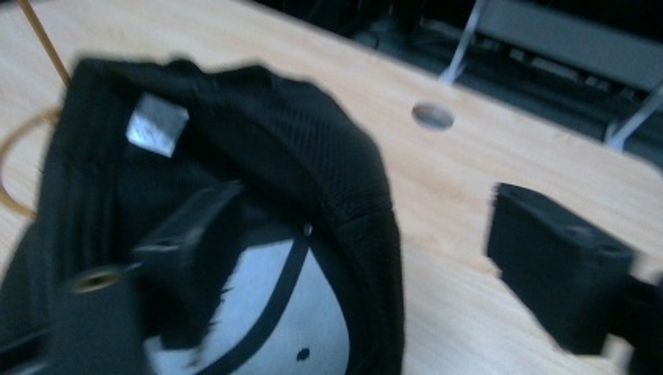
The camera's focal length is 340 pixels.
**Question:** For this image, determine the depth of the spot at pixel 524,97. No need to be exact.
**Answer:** Roughly 163 cm

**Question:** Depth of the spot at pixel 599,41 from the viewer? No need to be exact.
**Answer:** Roughly 129 cm

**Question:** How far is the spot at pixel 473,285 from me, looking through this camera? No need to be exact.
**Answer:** Roughly 26 cm

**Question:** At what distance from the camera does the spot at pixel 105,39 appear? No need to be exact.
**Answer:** Roughly 43 cm

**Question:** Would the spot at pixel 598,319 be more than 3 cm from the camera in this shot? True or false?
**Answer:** True

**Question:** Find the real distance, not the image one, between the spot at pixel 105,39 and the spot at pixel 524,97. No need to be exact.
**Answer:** Roughly 173 cm

